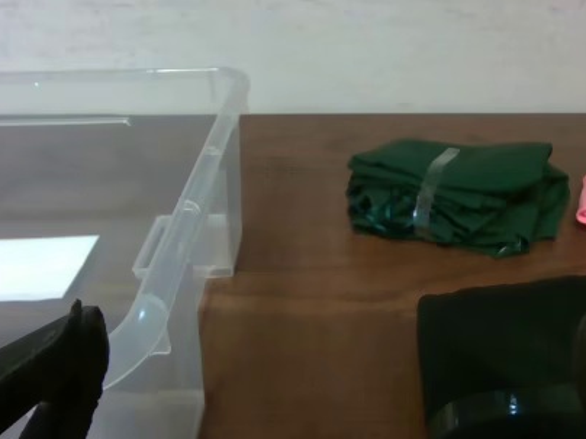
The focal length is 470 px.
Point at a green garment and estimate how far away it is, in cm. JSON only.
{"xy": [504, 190], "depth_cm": 36.7}
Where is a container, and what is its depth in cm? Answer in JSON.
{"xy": [93, 154], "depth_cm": 37.2}
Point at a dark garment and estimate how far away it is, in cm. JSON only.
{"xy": [496, 331], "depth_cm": 25.4}
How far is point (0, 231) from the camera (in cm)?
39.5
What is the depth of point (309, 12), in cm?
56.2
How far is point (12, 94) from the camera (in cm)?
34.8
